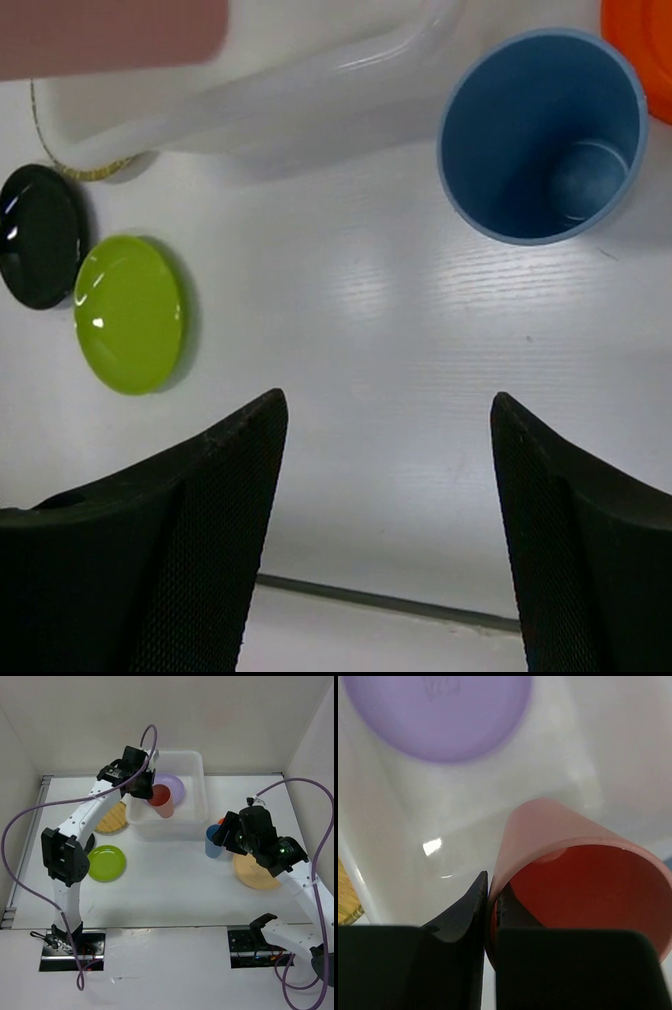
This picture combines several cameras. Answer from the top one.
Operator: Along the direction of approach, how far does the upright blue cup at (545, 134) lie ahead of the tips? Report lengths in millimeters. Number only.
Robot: 208
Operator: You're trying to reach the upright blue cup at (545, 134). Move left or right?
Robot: right
